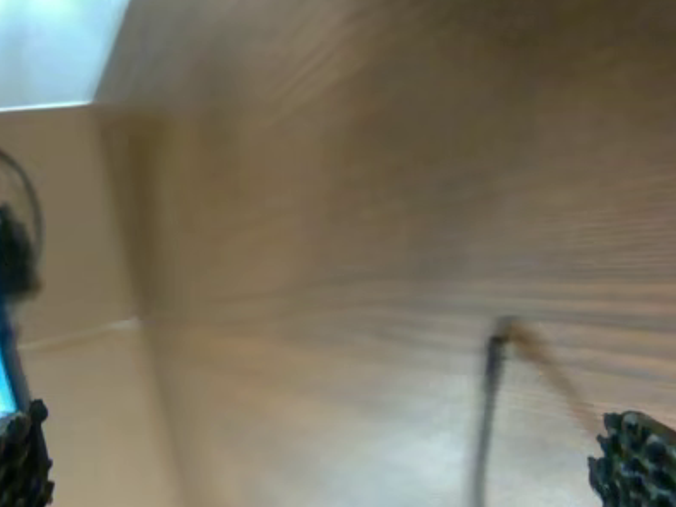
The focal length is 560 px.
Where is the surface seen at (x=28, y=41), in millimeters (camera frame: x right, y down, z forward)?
(-422, -288, 728)

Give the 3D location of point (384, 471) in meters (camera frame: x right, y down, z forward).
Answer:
(0.031, 0.149, 0.383)

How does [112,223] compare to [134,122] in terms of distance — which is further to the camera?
[112,223]

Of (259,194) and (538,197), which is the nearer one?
(538,197)

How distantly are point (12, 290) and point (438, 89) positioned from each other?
0.856ft

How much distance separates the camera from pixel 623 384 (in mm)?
221

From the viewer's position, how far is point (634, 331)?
0.700ft

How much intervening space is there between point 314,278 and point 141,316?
2.155 feet

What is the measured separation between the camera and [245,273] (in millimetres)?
522

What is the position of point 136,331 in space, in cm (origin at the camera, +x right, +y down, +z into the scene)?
(-37.6, 14.5, 102.0)

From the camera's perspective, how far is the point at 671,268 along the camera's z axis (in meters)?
0.198

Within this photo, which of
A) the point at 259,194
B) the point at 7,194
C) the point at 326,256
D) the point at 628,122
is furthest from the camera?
the point at 7,194

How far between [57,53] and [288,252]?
58.1cm

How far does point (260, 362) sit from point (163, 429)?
0.559 meters

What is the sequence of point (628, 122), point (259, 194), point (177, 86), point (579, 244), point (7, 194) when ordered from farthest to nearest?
point (7, 194) → point (177, 86) → point (259, 194) → point (579, 244) → point (628, 122)

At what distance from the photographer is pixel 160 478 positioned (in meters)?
1.019

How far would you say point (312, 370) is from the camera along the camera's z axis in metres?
0.444

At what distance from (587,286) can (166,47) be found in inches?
20.52

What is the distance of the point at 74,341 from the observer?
3.207ft

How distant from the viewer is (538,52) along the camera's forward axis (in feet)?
0.733

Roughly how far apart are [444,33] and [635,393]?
0.175m

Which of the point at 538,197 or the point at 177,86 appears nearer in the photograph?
the point at 538,197

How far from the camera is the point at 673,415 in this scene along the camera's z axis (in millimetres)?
208
